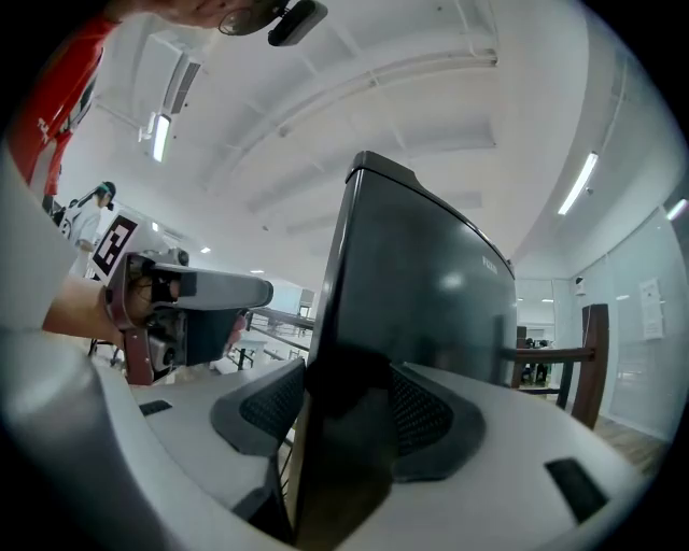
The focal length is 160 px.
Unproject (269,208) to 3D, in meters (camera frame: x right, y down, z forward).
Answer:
(-2.079, -1.888, 4.027)

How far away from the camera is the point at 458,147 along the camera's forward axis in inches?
69.11

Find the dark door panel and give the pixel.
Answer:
(431, 269)

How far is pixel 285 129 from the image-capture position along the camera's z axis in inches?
74.68

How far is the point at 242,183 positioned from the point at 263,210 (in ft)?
3.32

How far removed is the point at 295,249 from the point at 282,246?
52.6cm

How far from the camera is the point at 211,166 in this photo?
2588 millimetres

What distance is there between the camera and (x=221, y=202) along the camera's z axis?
3.83m

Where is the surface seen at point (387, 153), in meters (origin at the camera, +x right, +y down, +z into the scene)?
(0.702, -2.103, 2.330)

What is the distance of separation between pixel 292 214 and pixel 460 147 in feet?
14.52

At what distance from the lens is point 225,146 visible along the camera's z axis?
217.8cm

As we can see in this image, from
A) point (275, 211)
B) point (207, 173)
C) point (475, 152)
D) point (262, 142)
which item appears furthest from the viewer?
point (275, 211)

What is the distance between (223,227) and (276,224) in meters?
2.04

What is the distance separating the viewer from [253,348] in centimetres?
124.1

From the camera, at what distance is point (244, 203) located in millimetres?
4010

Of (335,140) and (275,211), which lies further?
(275,211)

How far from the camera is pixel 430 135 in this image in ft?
5.99

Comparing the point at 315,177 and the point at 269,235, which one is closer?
the point at 315,177
